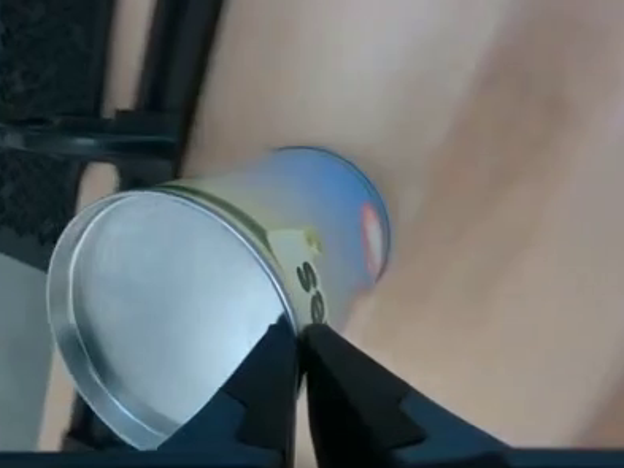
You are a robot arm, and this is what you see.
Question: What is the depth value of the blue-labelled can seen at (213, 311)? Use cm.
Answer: 11.8 centimetres

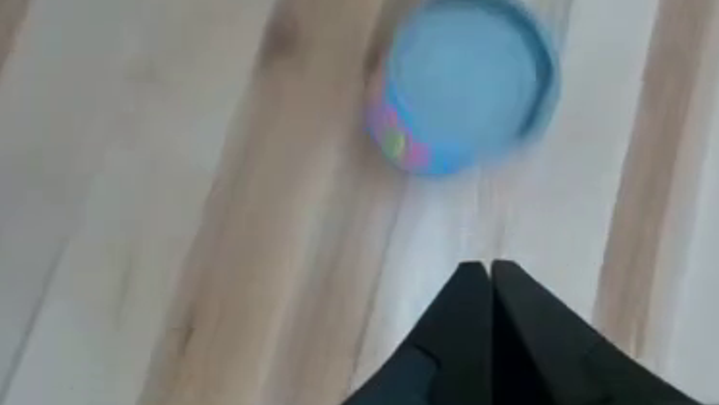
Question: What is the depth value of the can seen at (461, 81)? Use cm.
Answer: 22.2 centimetres

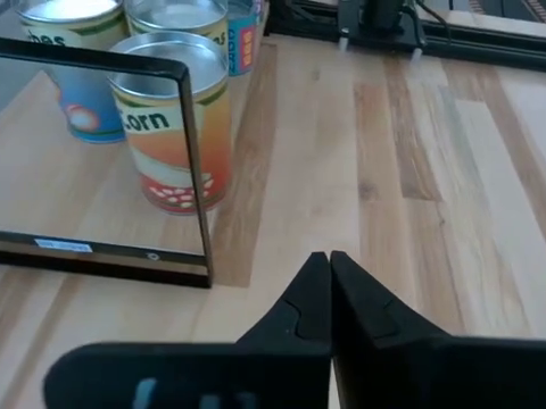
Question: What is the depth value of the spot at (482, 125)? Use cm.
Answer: 43.5 centimetres

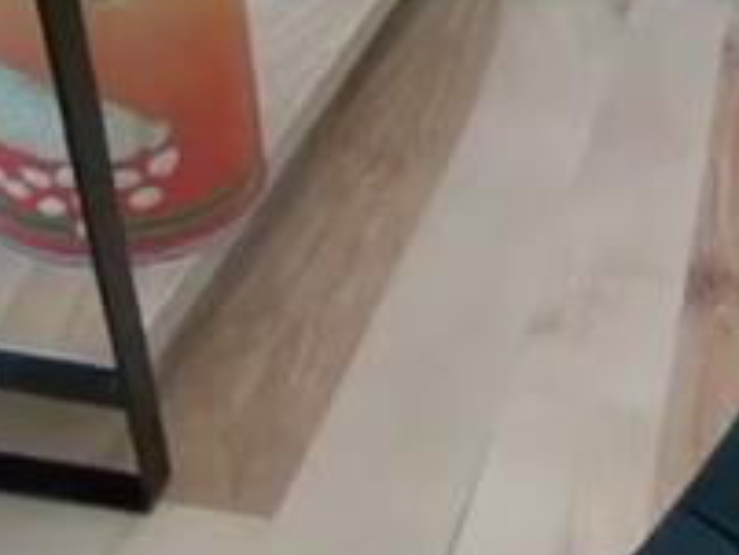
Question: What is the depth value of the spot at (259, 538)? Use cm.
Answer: 29.9 centimetres

